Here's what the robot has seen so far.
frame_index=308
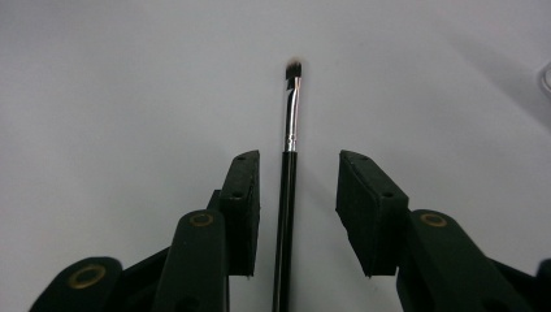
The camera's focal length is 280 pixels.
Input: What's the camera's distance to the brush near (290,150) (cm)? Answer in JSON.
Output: {"value_cm": 14.8}
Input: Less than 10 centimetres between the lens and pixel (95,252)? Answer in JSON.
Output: {"value": false}
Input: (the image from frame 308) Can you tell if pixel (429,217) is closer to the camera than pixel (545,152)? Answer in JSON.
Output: {"value": true}
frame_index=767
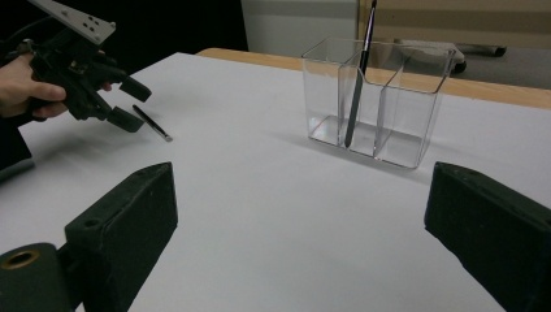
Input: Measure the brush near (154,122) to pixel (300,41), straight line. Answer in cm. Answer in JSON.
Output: {"value_cm": 139.3}
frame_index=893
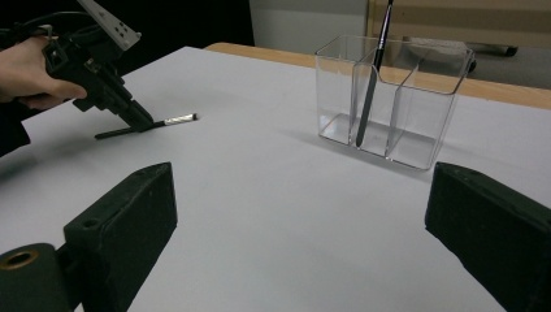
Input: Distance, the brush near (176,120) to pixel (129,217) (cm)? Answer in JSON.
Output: {"value_cm": 36.2}
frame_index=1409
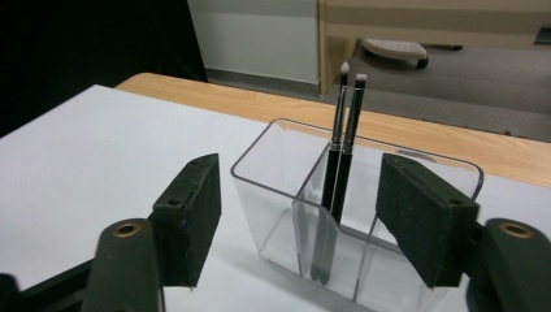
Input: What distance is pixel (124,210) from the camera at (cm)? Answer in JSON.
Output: {"value_cm": 29.0}
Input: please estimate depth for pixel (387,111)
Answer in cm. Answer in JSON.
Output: {"value_cm": 138.8}
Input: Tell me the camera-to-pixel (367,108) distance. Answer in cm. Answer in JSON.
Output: {"value_cm": 142.0}
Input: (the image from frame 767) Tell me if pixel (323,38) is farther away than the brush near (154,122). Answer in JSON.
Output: {"value": true}
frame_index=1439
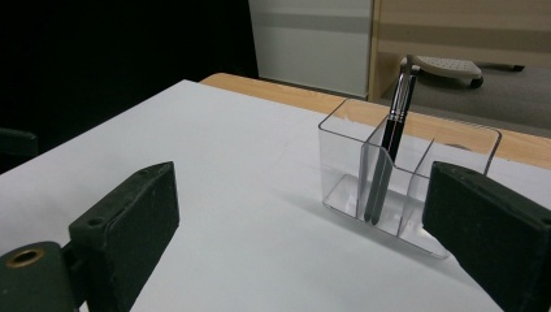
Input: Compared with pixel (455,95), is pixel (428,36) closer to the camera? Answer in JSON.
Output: {"value": true}
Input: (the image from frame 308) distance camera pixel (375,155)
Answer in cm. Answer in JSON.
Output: {"value_cm": 14.6}
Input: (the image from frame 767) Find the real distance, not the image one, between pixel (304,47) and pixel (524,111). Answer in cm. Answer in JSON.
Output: {"value_cm": 143.4}
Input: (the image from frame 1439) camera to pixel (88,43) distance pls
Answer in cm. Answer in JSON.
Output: {"value_cm": 114.7}
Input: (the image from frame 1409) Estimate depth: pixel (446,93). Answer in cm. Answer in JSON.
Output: {"value_cm": 143.6}
